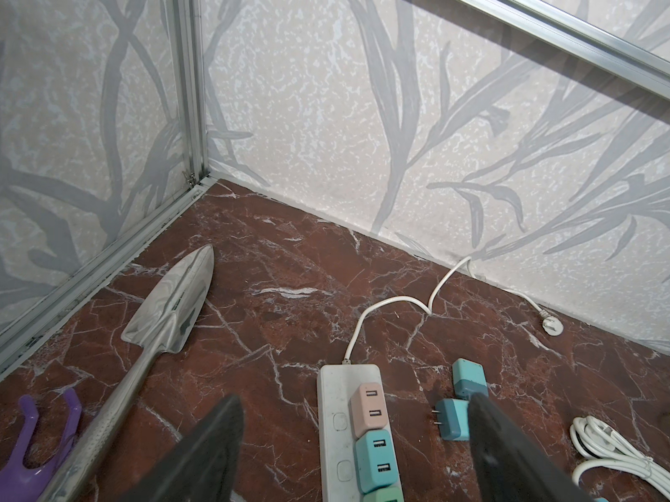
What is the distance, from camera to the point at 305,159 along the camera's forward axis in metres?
0.560

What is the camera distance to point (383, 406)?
292mm

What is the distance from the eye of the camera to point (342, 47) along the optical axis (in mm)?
433

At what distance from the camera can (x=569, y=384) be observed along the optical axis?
0.464 m

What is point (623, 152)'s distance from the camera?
0.414 m

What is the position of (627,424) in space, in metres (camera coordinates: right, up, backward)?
(0.489, -0.272, -0.438)

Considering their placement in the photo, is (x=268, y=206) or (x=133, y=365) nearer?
(x=133, y=365)

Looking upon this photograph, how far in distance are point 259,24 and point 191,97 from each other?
167 millimetres

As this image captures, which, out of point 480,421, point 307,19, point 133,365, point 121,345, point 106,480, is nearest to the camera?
point 480,421

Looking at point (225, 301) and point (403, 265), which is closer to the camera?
point (225, 301)

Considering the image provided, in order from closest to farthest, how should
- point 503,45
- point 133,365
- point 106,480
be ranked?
point 106,480, point 133,365, point 503,45

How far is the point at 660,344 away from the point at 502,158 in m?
0.597

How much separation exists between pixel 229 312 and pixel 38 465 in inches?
7.93

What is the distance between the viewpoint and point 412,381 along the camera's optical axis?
399 millimetres

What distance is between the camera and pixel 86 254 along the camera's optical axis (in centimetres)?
44.6

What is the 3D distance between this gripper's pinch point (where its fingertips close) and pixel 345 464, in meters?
0.249

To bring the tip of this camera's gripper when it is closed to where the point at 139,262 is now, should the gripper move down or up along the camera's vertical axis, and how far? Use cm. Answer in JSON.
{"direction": "up", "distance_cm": 3.4}

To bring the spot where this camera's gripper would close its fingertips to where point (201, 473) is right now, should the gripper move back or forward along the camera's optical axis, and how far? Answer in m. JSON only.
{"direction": "back", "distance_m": 0.020}

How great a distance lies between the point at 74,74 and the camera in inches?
13.92

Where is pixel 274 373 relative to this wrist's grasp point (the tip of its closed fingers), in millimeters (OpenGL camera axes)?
(-82, -95, -268)

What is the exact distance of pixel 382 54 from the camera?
1.394 ft

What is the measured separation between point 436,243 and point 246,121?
1.464 feet

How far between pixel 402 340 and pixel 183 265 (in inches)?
13.28

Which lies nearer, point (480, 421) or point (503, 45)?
point (480, 421)

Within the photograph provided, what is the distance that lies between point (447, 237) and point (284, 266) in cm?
34.6

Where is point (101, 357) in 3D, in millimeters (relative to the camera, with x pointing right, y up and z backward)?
(-257, -110, -332)

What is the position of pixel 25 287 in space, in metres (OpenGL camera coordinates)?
(-0.383, -0.043, -0.380)
